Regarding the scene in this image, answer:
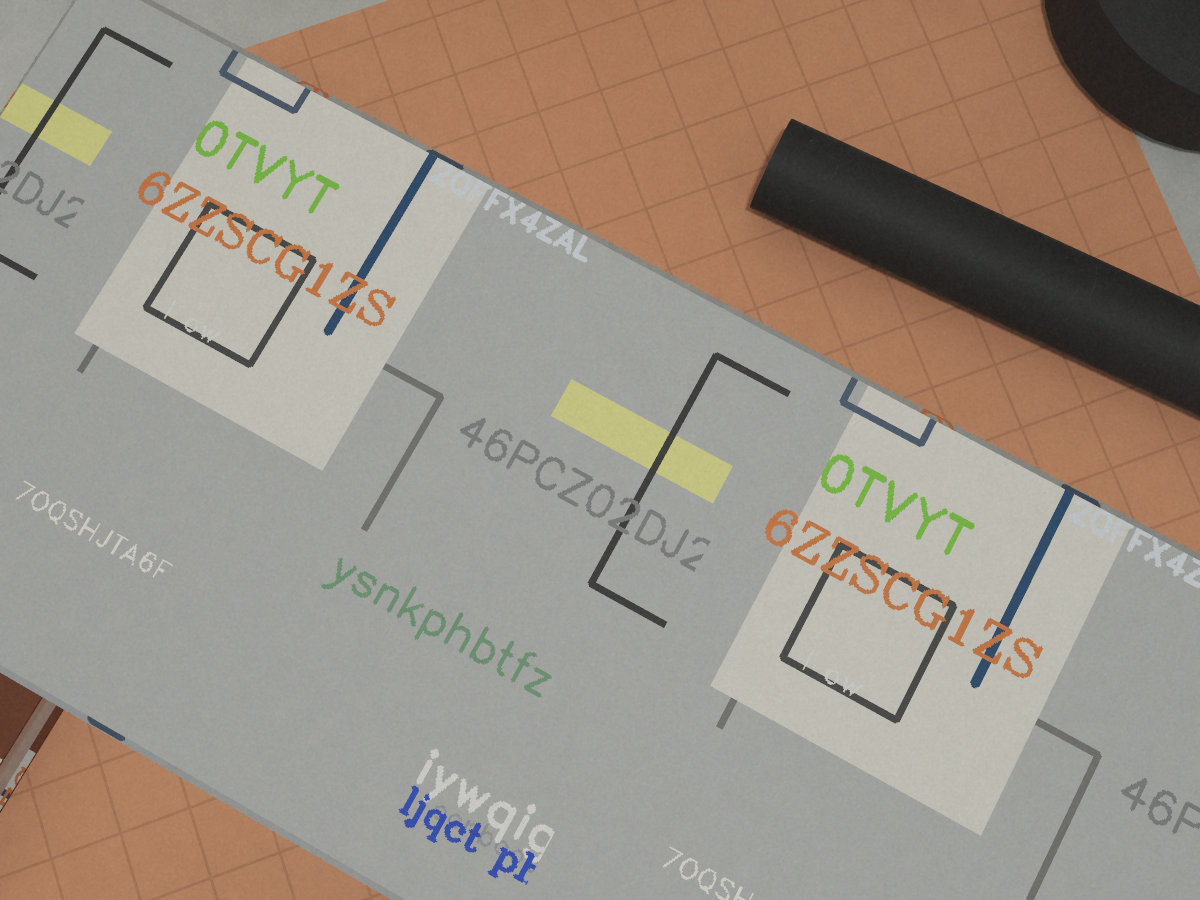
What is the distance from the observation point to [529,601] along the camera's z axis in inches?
4.48

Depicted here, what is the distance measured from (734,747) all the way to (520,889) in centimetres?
2.3

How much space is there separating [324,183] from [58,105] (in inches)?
1.07

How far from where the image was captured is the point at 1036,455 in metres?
0.33

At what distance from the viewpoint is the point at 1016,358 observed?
0.33 meters

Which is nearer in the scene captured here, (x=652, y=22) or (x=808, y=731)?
(x=808, y=731)

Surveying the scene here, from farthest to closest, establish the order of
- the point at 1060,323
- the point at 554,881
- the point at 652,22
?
1. the point at 652,22
2. the point at 1060,323
3. the point at 554,881

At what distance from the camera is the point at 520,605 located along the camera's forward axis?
114 millimetres

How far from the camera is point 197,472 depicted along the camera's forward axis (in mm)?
116

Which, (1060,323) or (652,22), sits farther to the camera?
(652,22)

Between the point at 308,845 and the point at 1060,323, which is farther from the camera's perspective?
the point at 1060,323

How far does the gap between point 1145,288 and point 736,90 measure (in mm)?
119

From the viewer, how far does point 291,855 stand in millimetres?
313

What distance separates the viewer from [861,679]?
0.370ft

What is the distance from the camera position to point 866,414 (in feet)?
0.38

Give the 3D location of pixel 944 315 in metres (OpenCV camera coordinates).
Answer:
(0.092, -0.036, 0.334)

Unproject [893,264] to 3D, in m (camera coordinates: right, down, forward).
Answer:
(0.075, -0.048, 0.320)

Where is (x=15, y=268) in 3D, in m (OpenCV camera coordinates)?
(-0.056, -0.017, 0.119)

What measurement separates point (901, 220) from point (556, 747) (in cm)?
23.1

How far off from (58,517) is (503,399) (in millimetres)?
42

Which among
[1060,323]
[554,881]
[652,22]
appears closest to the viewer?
[554,881]

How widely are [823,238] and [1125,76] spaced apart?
0.289 feet

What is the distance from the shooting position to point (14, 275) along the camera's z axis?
4.66 inches
